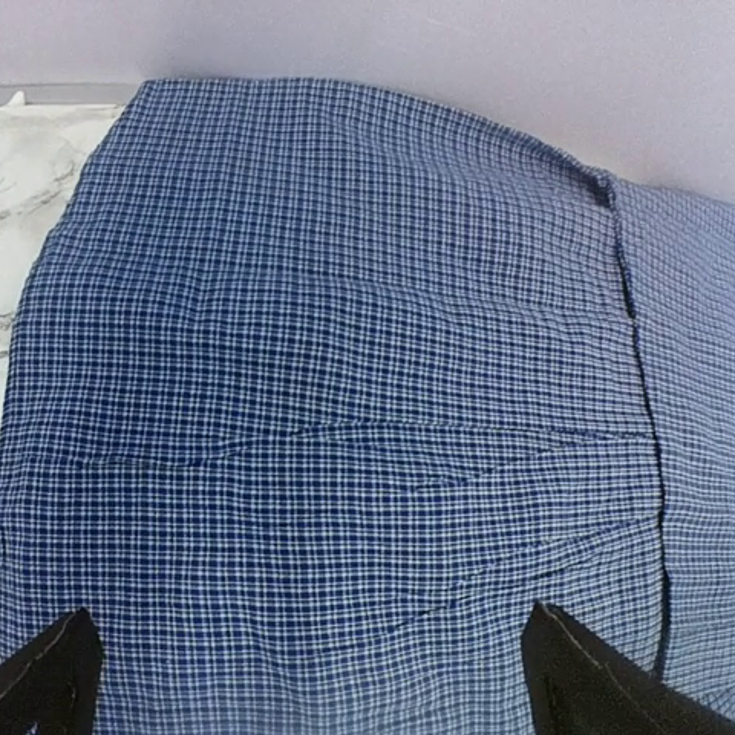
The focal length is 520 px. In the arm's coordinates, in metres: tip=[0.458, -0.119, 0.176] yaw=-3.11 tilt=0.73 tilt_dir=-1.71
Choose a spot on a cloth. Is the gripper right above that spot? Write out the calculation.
Cloth: pixel (377, 375)
Going straight down, the gripper lands at: (263, 575)
Offset right in the image: about 0.063 m
Offset up in the image: about 0.107 m
Image right, in the arm's axes = (cos(yaw), sin(yaw)) = (cos(-3.11), sin(-3.11)) = (-1.000, -0.032)
Image up, in the arm's axes = (-sin(yaw), cos(yaw)) = (0.032, -1.000)
Move = offset right * image right + offset up * image up = 0.063 * (-1.000, -0.032) + 0.107 * (0.032, -1.000) = (-0.060, -0.109) m
New position = tip + move = (0.458, -0.119) + (-0.060, -0.109) = (0.398, -0.228) m
Length of the move = sqrt((-0.060)^2 + (-0.109)^2) = 0.124 m
Lined up (within 0.02 m)? 0.124 >= 0.02, so no
